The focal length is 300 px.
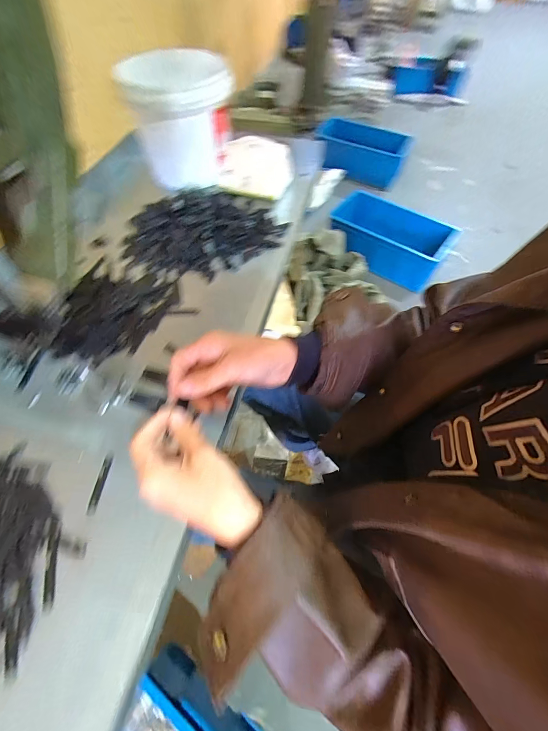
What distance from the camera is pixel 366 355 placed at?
28.8 cm

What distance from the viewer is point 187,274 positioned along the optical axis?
0.457m

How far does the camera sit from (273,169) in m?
0.558

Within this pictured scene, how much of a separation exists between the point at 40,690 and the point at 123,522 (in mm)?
122

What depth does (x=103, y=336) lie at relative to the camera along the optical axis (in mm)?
397

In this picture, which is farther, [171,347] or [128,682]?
[171,347]

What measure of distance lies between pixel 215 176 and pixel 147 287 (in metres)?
0.312

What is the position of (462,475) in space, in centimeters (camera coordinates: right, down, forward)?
(13.1, 7.7, 20.8)

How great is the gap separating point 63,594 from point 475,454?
1.166 feet

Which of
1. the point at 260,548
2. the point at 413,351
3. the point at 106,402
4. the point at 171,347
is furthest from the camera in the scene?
the point at 171,347

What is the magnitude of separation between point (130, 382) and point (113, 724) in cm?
29.3

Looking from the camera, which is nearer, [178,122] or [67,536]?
[67,536]

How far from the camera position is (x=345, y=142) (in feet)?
6.495

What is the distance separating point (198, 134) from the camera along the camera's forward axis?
1.697 feet

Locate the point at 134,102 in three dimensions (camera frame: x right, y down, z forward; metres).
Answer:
(-0.219, -0.412, 0.469)

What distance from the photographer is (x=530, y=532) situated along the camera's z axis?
0.496ft

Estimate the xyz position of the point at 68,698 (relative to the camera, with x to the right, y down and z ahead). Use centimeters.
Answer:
(-16.0, 25.8, 23.2)

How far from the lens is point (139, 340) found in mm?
400

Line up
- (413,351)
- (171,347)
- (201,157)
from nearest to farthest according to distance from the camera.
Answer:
1. (413,351)
2. (171,347)
3. (201,157)

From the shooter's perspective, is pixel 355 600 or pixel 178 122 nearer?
pixel 355 600

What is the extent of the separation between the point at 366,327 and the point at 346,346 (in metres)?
0.029

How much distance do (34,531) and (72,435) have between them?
0.309 feet

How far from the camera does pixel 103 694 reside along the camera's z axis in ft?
0.764
